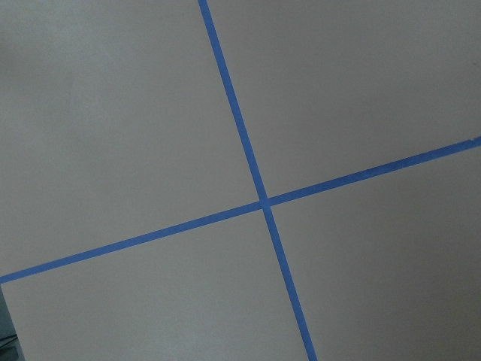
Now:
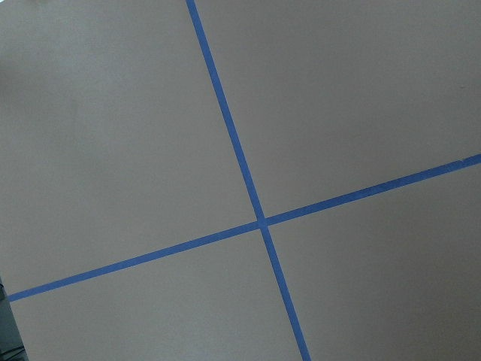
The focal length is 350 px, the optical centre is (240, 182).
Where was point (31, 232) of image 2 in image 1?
[23, 211]
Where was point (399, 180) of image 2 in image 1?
[407, 160]
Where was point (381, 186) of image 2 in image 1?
[389, 166]
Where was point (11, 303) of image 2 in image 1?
[2, 285]
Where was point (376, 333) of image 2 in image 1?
[380, 317]
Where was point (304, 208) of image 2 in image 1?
[309, 188]
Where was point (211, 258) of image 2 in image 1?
[211, 239]
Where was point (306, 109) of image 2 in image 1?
[312, 85]
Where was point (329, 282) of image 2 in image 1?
[333, 265]
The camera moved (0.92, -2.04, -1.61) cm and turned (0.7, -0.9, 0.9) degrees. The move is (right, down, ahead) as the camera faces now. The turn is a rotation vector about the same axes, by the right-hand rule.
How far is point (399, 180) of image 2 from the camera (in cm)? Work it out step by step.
In image 1: (407, 160)
Lens distortion: small
With the camera's turn undone = (407, 160) rotated by (-0.7, 0.9, -0.9) degrees = (413, 161)
Shift in y = 161 - 180 = -19 px
Pixels from centre = 161 - 182 = -21 px
Depth = (focal length · move down - pixels from centre · move ahead) / shift = (350 · (-2.04) - (-21) · (-1.61)) / (-19) = (-714 - 33.81) / (-19) = -747.81 / (-19) = 39.4 cm
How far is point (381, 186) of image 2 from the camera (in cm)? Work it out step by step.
In image 1: (389, 166)
Lens distortion: small
With the camera's turn undone = (389, 166) rotated by (-0.7, 0.9, -0.9) degrees = (395, 168)
Shift in y = 168 - 186 = -18 px
Pixels from centre = 168 - 182 = -14 px
Depth = (focal length · move down - pixels from centre · move ahead) / shift = (350 · (-2.04) - (-14) · (-1.61)) / (-18) = (-714 - 22.54) / (-18) = -736.54 / (-18) = 40.9 cm
